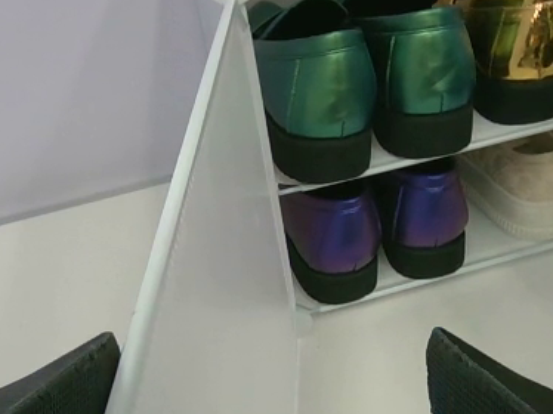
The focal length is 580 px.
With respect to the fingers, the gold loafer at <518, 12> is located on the right.
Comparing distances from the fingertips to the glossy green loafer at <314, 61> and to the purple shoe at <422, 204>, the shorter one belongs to the glossy green loafer.
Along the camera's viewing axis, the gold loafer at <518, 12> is 16.9 in out.
